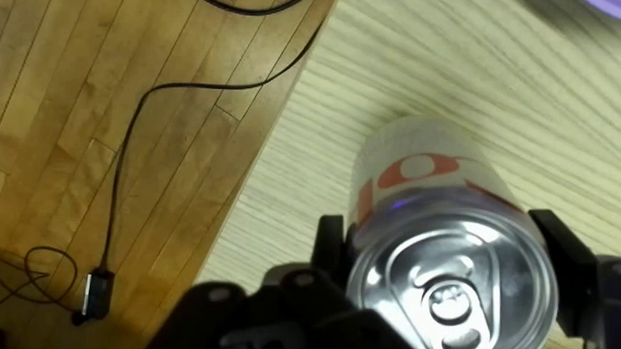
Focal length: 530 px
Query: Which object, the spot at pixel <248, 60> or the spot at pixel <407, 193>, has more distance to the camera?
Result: The spot at pixel <248, 60>
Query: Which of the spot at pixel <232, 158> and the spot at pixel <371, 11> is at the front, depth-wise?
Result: The spot at pixel <371, 11>
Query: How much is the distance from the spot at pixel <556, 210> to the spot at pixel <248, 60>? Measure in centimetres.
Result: 78.4 cm
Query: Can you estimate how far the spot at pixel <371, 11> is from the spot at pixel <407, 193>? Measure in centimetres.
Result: 10.9 cm
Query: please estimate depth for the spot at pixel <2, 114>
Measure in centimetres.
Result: 107.1 cm
